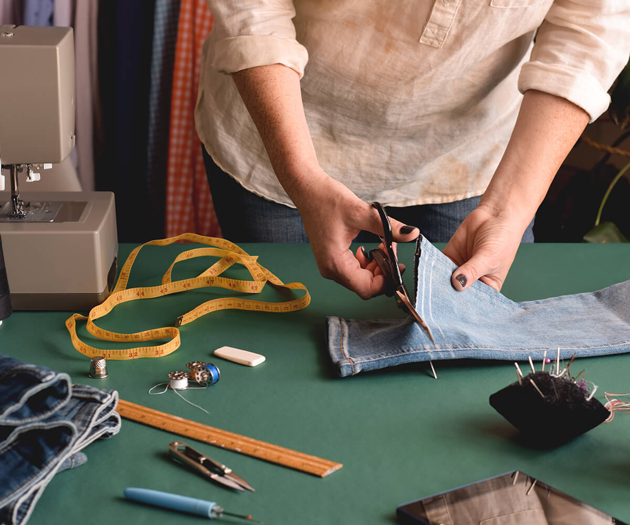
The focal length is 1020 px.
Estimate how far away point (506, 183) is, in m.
1.415
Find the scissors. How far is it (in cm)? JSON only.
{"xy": [394, 270], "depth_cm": 123.1}
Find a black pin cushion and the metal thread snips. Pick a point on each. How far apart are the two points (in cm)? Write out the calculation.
Black pin cushion: at (548, 409), depth ≈ 99.6 cm
Metal thread snips: at (207, 466), depth ≈ 97.8 cm
Difference across the image ≈ 33.3 cm
Depth difference = 99.6 − 97.8 = 1.8 cm
Distance = √(difference across the image² + depth difference²) = √(33.3² + 1.8²) = 33.3 cm
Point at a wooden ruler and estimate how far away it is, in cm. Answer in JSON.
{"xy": [226, 439], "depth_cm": 102.3}
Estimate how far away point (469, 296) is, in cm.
127.9
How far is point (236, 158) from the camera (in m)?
1.700
